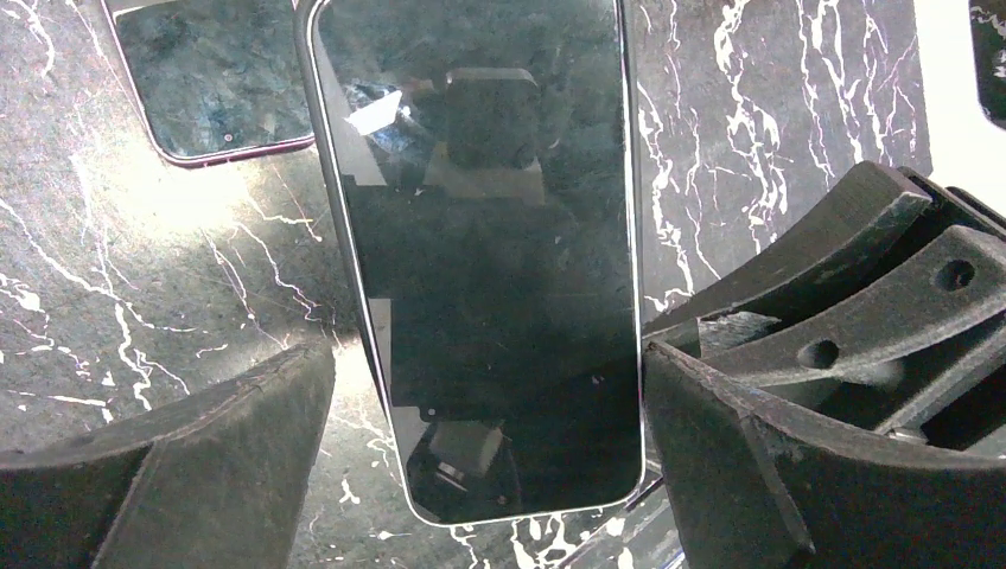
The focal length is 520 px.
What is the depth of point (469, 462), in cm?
13.5
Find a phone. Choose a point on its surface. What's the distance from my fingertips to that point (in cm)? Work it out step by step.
Where the fingertips would meet: pixel (485, 350), depth ≈ 14.9 cm
Phone: pixel (470, 101), depth ≈ 10.9 cm
Ahead = object depth - fingertip depth = 10.9 - 14.9 = -4.0 cm
Right of the fingertips ≈ -0.3 cm
Down from the fingertips ≈ -5.8 cm
Straight-line distance = sqrt(ahead^2 + right^2 + down^2) = sqrt((-4.0)^2 + (-0.3)^2 + (-5.8)^2) = 7.1 cm
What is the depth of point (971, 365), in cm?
11.6
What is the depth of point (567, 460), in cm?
13.7
